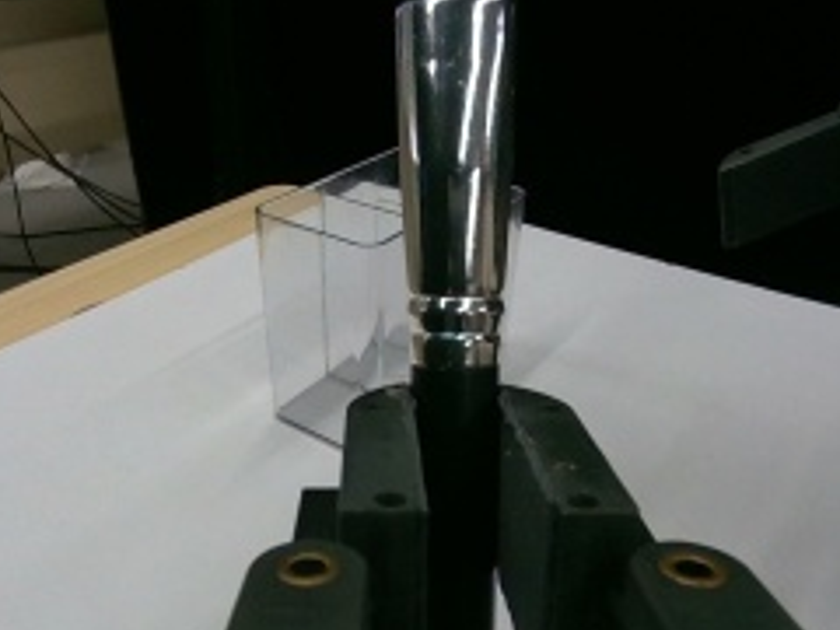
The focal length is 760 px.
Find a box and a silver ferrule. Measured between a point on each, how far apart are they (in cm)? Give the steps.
Box: at (334, 257), depth ≈ 28.5 cm
Silver ferrule: at (456, 78), depth ≈ 7.8 cm
Offset in the image plane ≈ 3.4 cm
Depth offset = 28.5 − 7.8 = 20.7 cm
Straight-line distance = √(offset in the image plane² + depth offset²) = √(3.4² + 20.7²) = 21.0 cm
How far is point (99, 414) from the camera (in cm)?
35.2
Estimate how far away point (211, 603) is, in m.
0.264
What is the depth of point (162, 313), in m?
0.432
